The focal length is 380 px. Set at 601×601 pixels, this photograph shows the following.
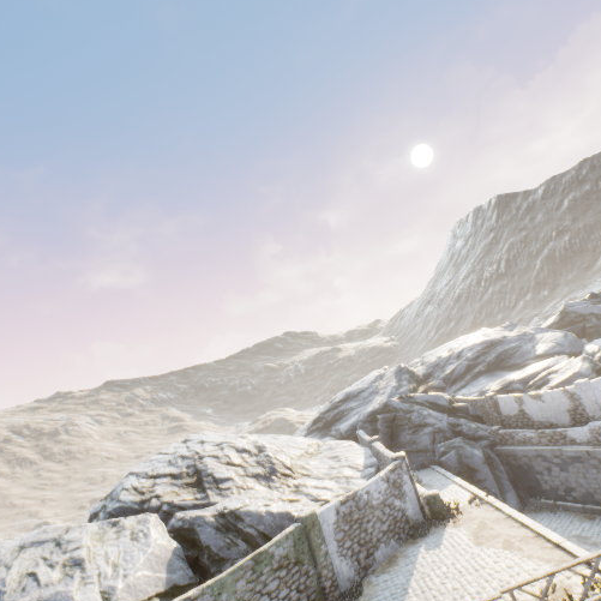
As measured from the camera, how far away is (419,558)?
582 inches

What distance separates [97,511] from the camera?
20.6 metres

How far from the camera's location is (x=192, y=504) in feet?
61.3

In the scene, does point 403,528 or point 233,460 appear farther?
point 233,460

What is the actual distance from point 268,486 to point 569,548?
1390cm

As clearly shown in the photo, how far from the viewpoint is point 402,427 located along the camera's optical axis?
90.3 feet

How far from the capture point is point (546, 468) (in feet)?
71.3

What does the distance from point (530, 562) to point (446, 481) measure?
9568 mm

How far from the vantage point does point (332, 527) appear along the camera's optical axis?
48.4ft

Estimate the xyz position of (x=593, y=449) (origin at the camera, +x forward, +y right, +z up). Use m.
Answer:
(19.34, 15.30, -7.86)

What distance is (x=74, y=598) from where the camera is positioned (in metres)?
11.7

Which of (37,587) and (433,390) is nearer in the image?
(37,587)

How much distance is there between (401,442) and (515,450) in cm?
731

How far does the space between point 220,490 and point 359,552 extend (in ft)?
26.9

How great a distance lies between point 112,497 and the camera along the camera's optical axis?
2096 centimetres

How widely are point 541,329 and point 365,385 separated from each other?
1851cm

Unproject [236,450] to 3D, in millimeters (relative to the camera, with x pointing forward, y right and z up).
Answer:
(24415, -4006, -9708)

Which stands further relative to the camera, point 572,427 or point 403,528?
point 572,427

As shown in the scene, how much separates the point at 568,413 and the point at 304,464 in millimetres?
15797

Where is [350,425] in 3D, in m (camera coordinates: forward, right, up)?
(31.87, 4.30, -10.65)

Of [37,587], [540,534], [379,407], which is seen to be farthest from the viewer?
[379,407]

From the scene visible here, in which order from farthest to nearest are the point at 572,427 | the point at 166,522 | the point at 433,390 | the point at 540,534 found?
the point at 433,390 > the point at 572,427 > the point at 166,522 > the point at 540,534

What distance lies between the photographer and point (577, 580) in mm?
10817
